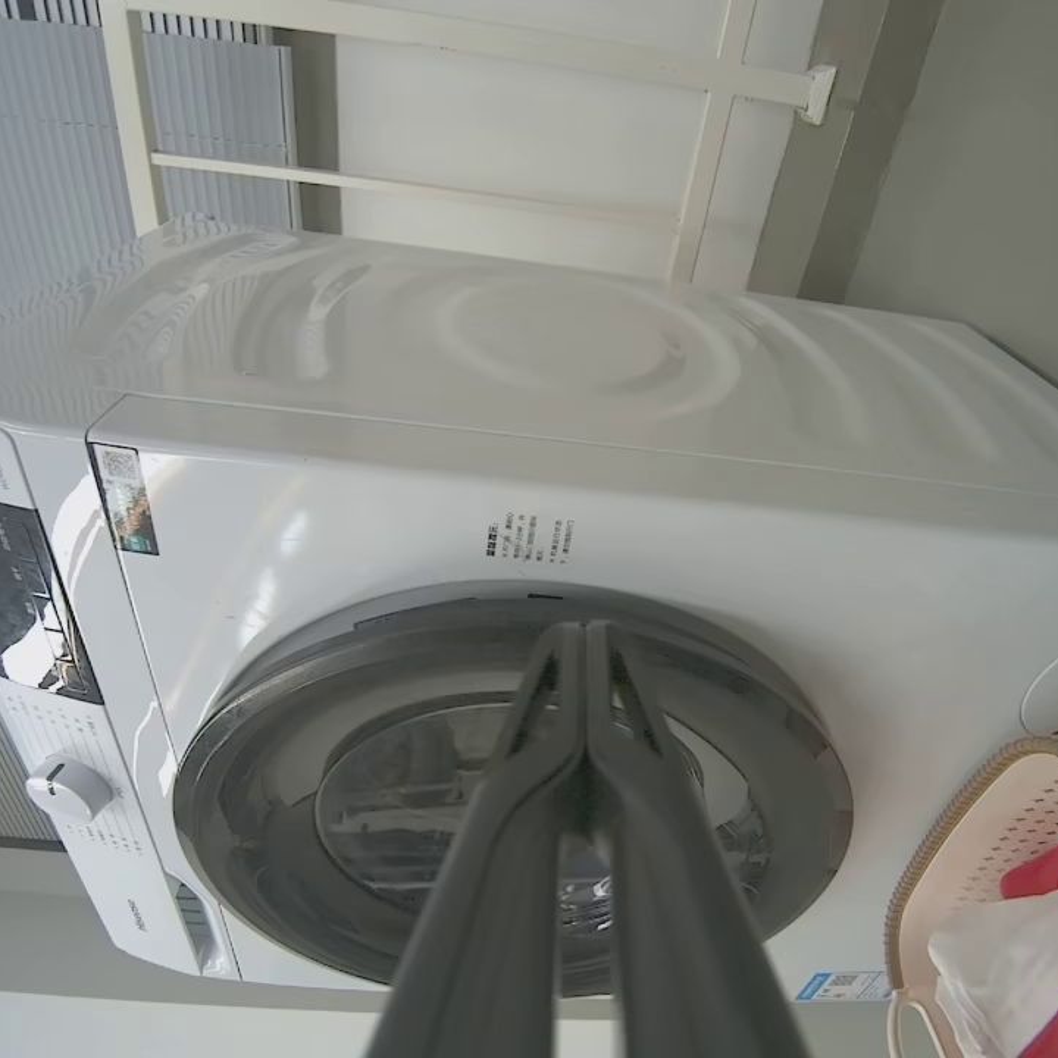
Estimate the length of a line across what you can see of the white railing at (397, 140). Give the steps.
Physical size ≈ 86.9 cm
Edge pixels: (121, 140), (723, 140)
Apparent size = 723 - 121 = 602 px
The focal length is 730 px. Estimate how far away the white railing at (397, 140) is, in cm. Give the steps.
Depth = focal length * physical size / apparent size = 730 * 86.9 / 602 = 105.4 cm
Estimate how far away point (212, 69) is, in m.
1.057
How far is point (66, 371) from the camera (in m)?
0.418
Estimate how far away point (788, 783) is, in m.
0.468
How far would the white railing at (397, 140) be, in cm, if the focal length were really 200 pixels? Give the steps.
Depth = focal length * physical size / apparent size = 200 * 86.9 / 602 = 28.9 cm
